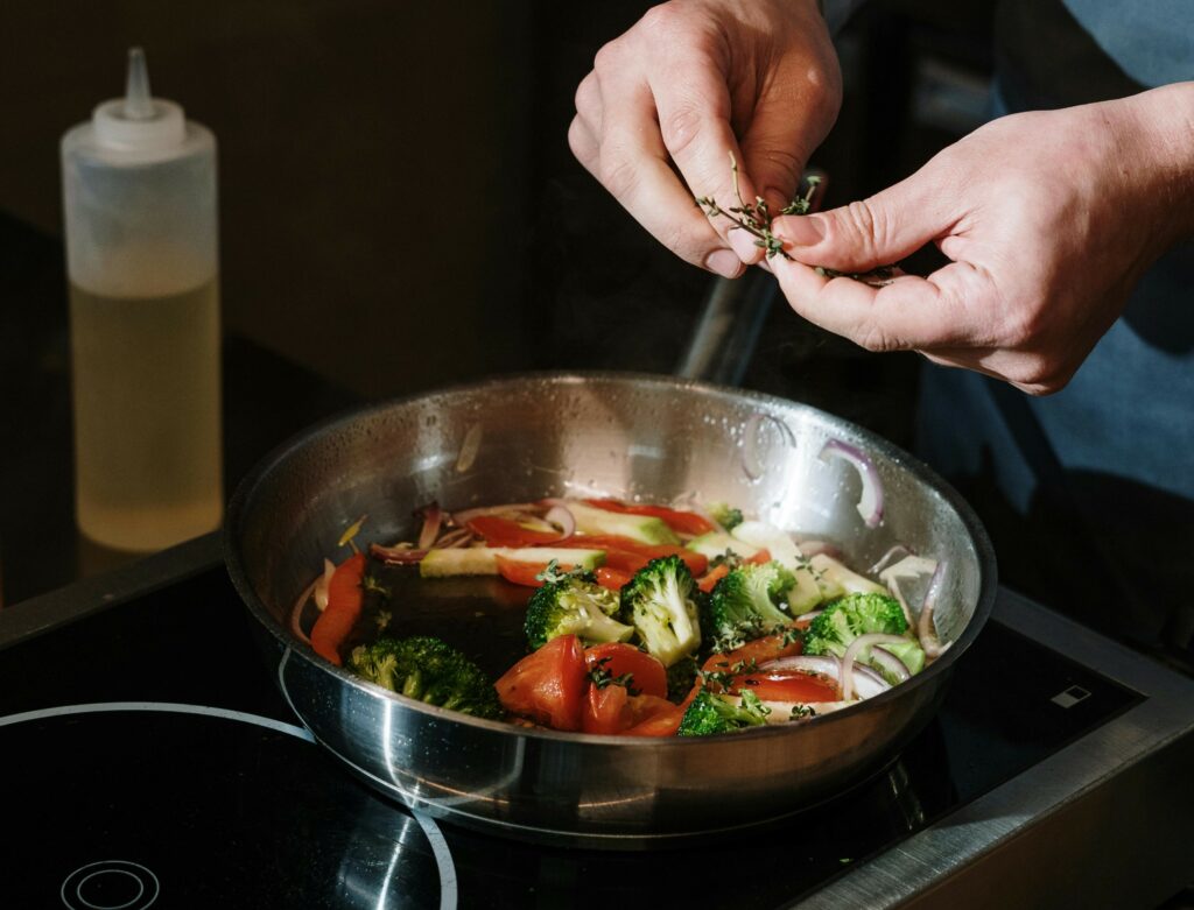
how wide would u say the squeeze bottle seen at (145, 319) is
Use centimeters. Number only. 6.6
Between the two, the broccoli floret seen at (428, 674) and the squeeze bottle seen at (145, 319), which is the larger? squeeze bottle
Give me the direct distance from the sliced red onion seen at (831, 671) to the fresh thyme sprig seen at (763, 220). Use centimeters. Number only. 15.6
